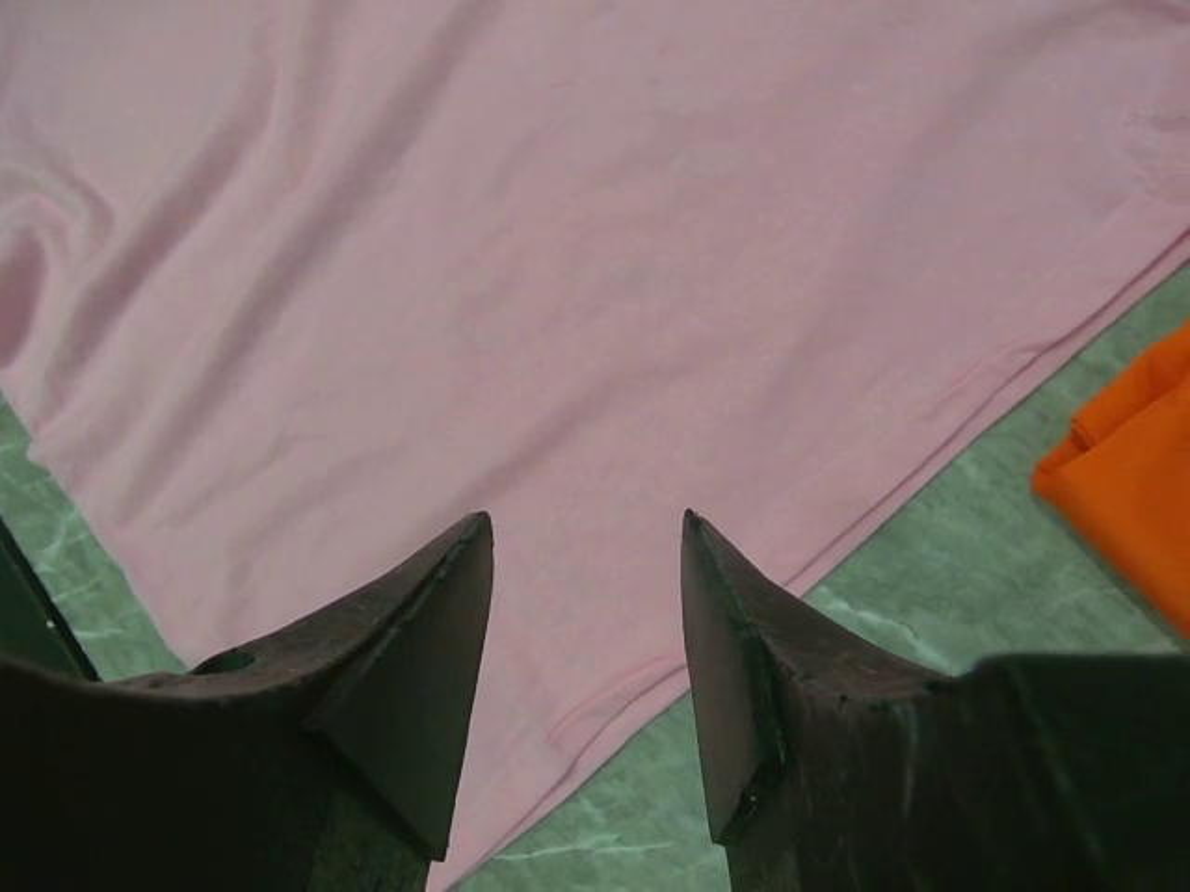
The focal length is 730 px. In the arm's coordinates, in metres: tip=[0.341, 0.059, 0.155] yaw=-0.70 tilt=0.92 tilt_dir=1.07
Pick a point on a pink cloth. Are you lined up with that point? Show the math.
Pink cloth: at (369, 270)
Spot straight below the gripper: (692, 498)
Error right in the picture: about -0.143 m
Error up in the picture: about 0.098 m
Picture right, in the arm's axes = (cos(yaw), sin(yaw)) = (cos(-0.70), sin(-0.70)) = (0.765, -0.644)
Picture up, in the arm's axes = (-sin(yaw), cos(yaw)) = (0.644, 0.765)
Move = error right * picture right + error up * picture up = -0.143 * (0.765, -0.644) + 0.098 * (0.644, 0.765) = (-0.046, 0.167) m
Goal = tip + move = (0.341, 0.059) + (-0.046, 0.167) = (0.295, 0.226) m
Length of the move = sqrt((-0.046)^2 + 0.167^2) = 0.173 m
Lined up (within 0.02 m)? 0.173 >= 0.02, so no
